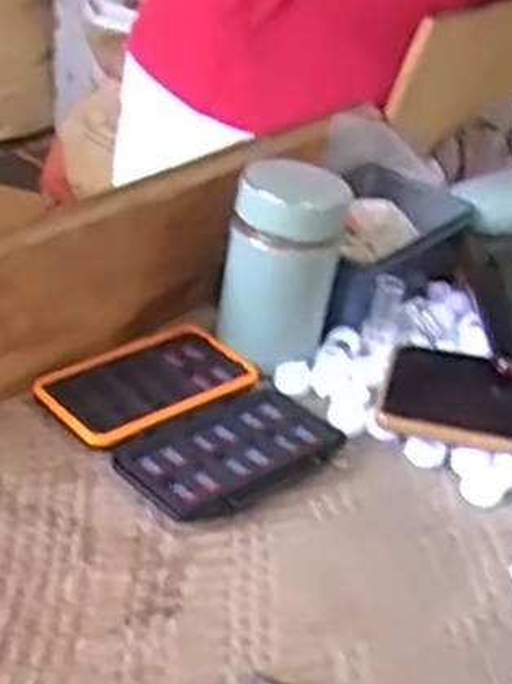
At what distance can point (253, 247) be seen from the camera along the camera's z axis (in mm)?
602

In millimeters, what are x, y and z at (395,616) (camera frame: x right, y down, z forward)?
(67, 133, 465)

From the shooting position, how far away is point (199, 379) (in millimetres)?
605

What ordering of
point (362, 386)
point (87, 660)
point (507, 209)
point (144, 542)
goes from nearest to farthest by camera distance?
point (87, 660) < point (144, 542) < point (362, 386) < point (507, 209)

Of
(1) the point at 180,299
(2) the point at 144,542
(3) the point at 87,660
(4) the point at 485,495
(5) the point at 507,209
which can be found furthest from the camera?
(5) the point at 507,209

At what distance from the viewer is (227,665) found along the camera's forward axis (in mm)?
430

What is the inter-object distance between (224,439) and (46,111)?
2422mm

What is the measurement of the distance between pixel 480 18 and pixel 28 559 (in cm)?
55.7

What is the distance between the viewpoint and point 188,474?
1.728 ft

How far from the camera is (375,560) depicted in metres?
0.499

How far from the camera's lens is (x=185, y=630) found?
441mm

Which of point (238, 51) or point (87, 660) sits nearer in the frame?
point (87, 660)

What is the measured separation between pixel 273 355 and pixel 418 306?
0.350 ft

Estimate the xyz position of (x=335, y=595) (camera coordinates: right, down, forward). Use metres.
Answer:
(0.039, 0.125, 0.472)

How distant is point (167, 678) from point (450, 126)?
0.568m

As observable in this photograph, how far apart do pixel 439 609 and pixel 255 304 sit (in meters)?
0.230

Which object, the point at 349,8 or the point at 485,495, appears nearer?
the point at 485,495

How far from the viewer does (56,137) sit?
9.242 feet

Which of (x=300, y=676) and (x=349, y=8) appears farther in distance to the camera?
(x=349, y=8)

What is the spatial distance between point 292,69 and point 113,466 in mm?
399

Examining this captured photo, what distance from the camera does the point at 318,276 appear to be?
0.611 meters

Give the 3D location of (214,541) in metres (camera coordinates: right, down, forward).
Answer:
(-0.021, 0.102, 0.490)

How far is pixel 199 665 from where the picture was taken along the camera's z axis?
1.397 ft
